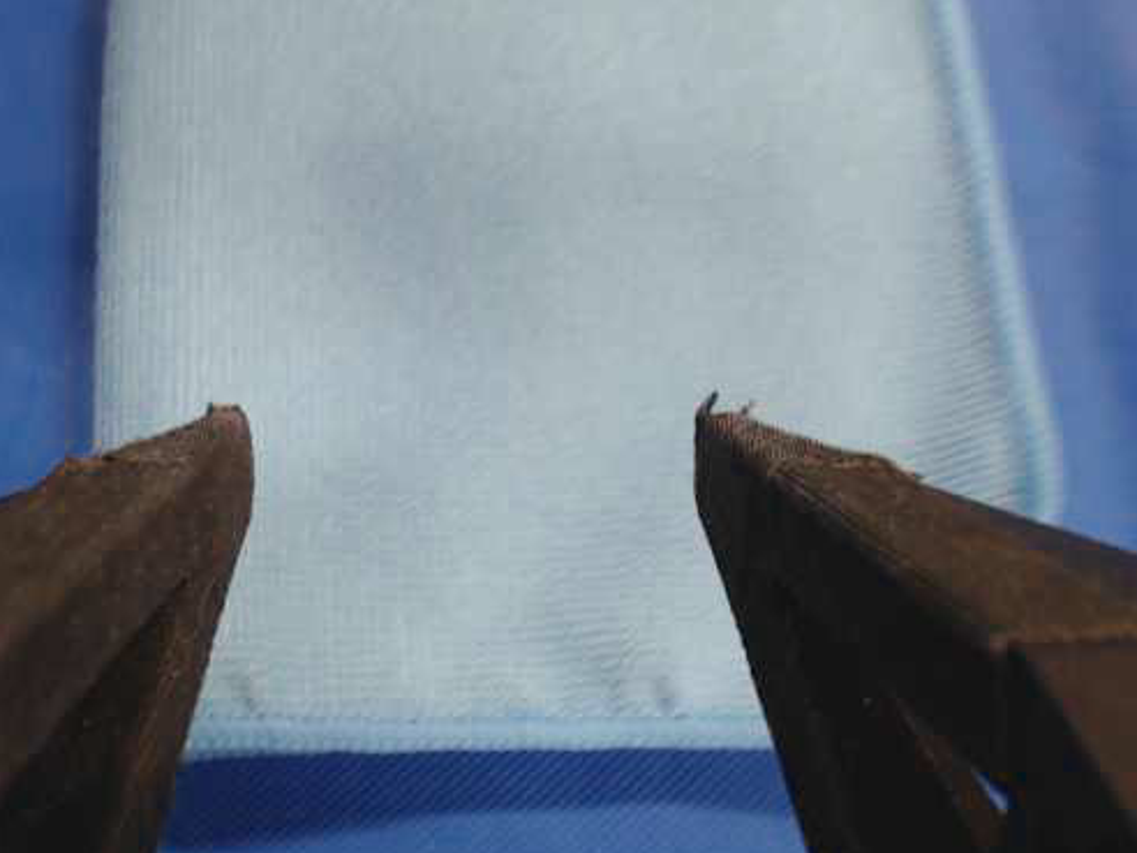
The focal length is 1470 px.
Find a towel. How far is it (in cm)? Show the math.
Location: (551, 266)
Edges: (100, 299), (990, 299)
Span in the image = 990 - 100 = 890 px
Real span: about 14.7 cm
Depth = focal length * real span / span in the image = 1470 * 14.7 / 890 = 24.3 cm
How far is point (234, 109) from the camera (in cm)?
25.6
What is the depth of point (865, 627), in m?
0.11
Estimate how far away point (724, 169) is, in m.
0.24
